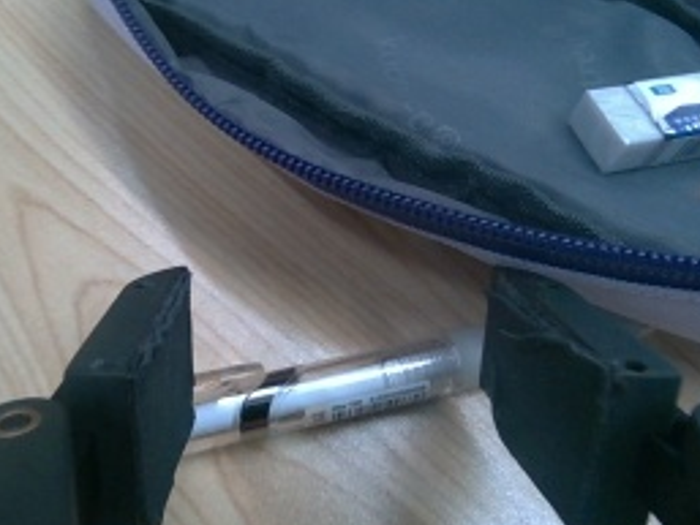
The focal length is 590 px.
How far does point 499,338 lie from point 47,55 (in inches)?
5.43

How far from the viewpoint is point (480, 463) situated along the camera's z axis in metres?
0.116

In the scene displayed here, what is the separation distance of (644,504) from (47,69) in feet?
0.524

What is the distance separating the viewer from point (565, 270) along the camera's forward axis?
91 mm

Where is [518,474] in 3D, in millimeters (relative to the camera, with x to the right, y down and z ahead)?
(32, 41, 116)

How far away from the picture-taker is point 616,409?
7.0cm

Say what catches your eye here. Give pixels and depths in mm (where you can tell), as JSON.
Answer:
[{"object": "clear pen", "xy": [330, 390]}, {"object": "white eraser", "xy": [679, 118], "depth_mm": 138}]

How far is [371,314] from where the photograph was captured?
12.8 cm

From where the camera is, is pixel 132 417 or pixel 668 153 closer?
pixel 132 417

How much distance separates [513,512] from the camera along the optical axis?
4.44 inches

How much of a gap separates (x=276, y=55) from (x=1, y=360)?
91 millimetres

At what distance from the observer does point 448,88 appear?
0.148 meters

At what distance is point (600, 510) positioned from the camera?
7.3cm

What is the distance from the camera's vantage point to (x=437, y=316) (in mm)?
130

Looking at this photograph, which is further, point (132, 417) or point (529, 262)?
point (529, 262)

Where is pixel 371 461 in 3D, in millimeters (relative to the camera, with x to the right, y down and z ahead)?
(4, 38, 114)

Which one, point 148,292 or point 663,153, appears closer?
point 148,292

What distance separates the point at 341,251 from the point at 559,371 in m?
0.066
